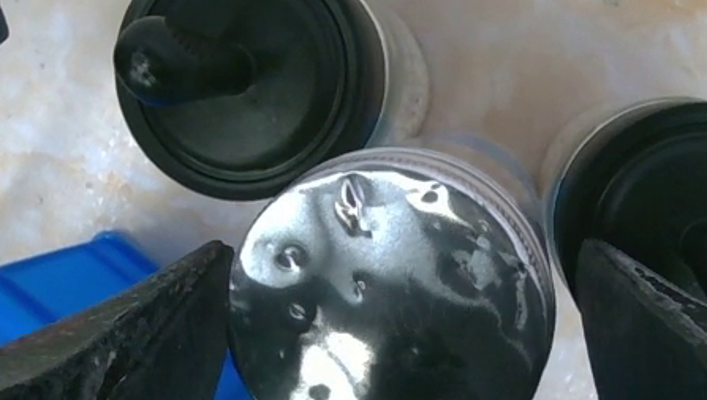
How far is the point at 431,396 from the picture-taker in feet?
0.381

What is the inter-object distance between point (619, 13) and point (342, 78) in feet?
0.444

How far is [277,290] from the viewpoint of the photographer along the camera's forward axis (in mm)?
121

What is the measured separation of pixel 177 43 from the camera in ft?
0.408

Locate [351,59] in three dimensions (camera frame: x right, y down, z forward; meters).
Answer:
(0.000, -0.032, 0.156)

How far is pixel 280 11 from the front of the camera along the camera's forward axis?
15.6cm

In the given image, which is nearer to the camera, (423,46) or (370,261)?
(370,261)

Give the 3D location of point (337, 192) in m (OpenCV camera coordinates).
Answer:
(-0.002, -0.001, 0.116)

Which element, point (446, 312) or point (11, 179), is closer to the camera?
point (446, 312)

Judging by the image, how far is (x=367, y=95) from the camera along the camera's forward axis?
161mm

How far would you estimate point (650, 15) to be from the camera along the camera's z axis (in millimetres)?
235

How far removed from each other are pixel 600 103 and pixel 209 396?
0.576 ft

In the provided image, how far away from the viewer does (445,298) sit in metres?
0.113

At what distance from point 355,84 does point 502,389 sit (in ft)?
0.251

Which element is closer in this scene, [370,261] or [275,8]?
[370,261]

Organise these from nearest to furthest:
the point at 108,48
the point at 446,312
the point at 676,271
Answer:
the point at 446,312 → the point at 676,271 → the point at 108,48

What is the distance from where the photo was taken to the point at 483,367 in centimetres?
11.3

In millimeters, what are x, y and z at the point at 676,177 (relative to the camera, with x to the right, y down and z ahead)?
(69, -5, 139)

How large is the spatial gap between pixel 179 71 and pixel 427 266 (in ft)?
0.186

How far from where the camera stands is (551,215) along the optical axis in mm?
165

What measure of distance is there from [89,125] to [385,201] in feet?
0.706

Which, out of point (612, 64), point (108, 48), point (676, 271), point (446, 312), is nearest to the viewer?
point (446, 312)

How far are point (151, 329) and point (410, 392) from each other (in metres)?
0.043
